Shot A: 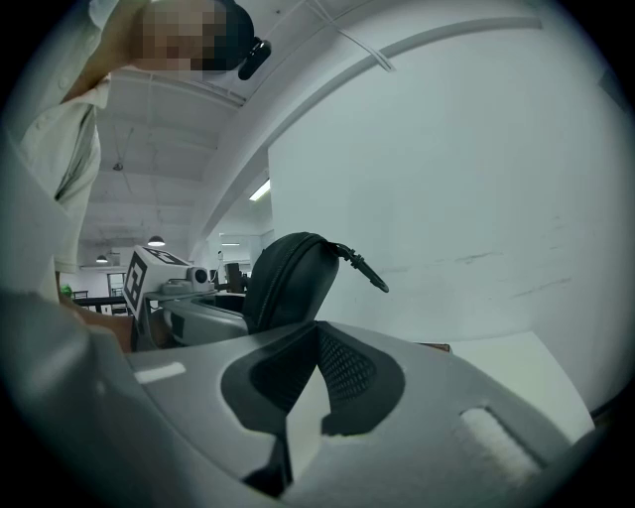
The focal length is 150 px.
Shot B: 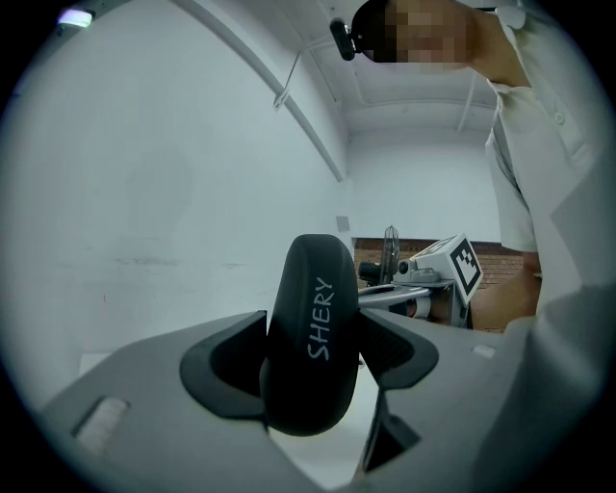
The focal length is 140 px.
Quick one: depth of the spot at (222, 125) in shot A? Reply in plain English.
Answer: The spot at (222, 125) in shot A is at a depth of 1811 millimeters.
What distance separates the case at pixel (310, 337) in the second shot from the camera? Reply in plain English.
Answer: From where the picture was taken, the case at pixel (310, 337) in the second shot is about 90 millimeters away.
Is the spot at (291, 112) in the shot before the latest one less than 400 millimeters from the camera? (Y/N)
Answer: N
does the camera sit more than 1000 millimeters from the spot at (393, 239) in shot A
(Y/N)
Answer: N
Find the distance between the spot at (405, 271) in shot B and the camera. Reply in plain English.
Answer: The spot at (405, 271) in shot B is at a depth of 174 millimeters.
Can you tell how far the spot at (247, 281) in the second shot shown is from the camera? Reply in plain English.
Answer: The distance between the lens and the spot at (247, 281) in the second shot shown is 637 millimeters.
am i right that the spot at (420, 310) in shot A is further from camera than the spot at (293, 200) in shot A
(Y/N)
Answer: N
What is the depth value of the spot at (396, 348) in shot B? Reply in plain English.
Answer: Judging by eye, the spot at (396, 348) in shot B is 66 millimeters from the camera.
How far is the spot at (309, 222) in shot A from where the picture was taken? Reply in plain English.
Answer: The spot at (309, 222) in shot A lies at roughly 789 millimeters from the camera.
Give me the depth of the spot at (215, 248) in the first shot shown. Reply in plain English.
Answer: The spot at (215, 248) in the first shot shown is at a depth of 3909 millimeters.
